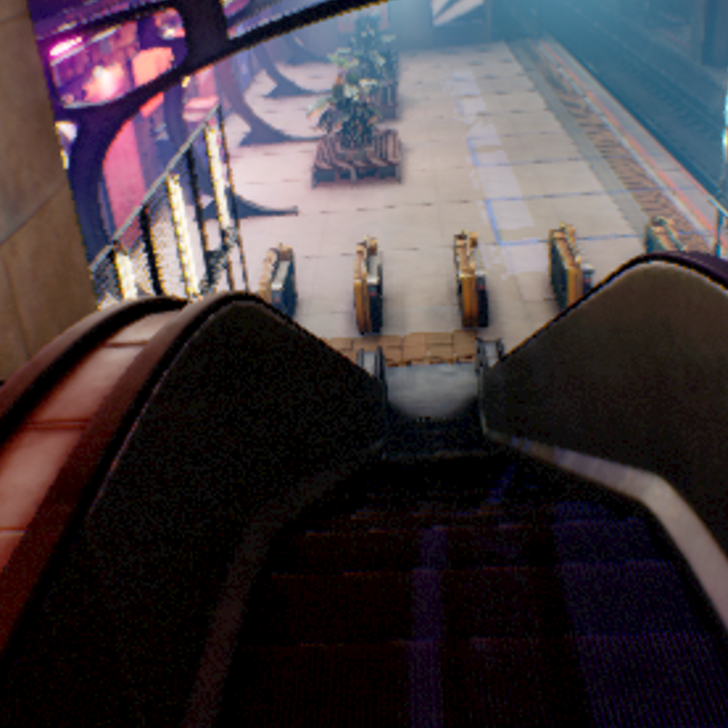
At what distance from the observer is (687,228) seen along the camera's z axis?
65.7ft

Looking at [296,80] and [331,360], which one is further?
[296,80]

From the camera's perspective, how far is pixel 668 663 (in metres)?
2.57

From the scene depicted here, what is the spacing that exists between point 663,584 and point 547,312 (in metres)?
14.6

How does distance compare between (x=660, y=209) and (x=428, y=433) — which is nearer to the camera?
(x=428, y=433)

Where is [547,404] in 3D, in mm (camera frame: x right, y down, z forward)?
(1329, 251, 6237)

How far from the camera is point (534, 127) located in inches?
1111

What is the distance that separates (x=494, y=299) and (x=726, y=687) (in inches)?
612

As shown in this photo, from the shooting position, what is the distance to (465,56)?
39609 mm

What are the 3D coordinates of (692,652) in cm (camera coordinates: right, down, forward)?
(94, 80, 259)

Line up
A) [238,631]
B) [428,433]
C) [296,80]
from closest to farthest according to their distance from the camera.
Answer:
[238,631]
[428,433]
[296,80]

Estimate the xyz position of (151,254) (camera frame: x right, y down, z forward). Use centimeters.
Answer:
(-268, -143, 1053)

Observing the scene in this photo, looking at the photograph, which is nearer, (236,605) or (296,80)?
(236,605)

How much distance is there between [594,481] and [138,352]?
2.61 m

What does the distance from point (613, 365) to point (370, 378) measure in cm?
684

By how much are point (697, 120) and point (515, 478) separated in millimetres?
28165

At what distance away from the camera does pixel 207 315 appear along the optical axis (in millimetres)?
2737

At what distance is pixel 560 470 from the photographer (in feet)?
17.8

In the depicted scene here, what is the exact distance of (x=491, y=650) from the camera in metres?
2.66

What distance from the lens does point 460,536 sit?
10.9 feet

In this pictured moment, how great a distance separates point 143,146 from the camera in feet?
74.8

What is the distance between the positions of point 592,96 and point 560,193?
35.6 ft

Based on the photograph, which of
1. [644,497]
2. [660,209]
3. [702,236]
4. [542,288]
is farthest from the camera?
[660,209]
